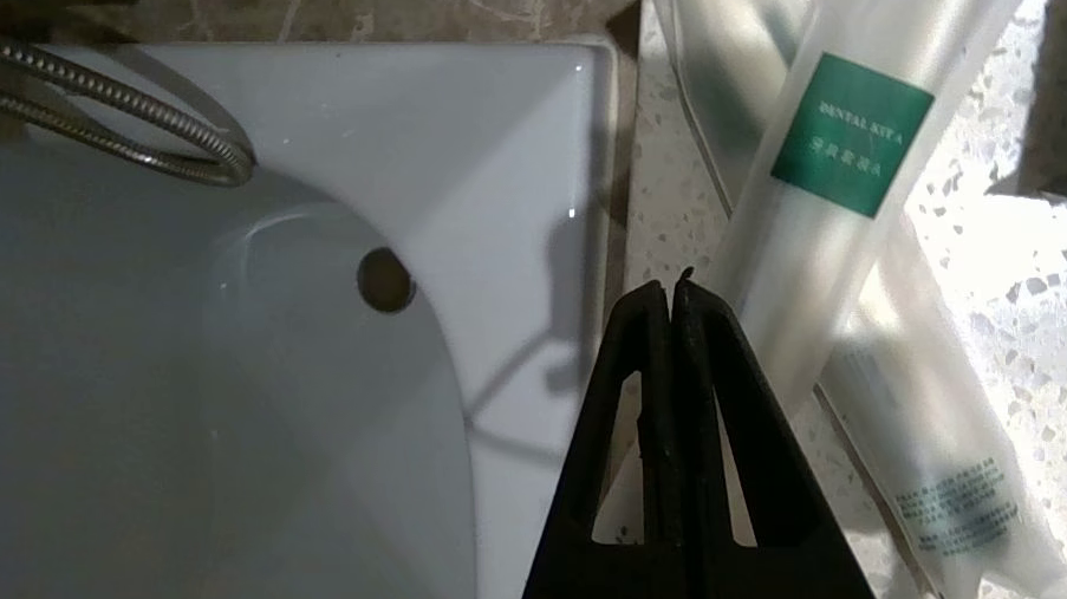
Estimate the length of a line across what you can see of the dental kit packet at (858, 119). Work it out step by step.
Actual span ~ 3.7 cm
Edges: (785, 79), (928, 159)
Span in pixels = sqrt((928 - 785)**2 + (159 - 79)**2) = 164 px
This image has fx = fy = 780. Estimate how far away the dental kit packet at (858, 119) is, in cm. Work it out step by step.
Distance = focal length * actual span / span in pixels = 780 * 3.7 / 164 = 17.6 cm
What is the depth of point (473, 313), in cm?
50.0
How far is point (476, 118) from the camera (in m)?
0.475
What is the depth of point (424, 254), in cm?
50.1
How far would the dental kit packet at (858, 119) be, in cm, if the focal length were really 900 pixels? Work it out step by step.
Distance = focal length * actual span / span in pixels = 900 * 3.7 / 164 = 20.3 cm
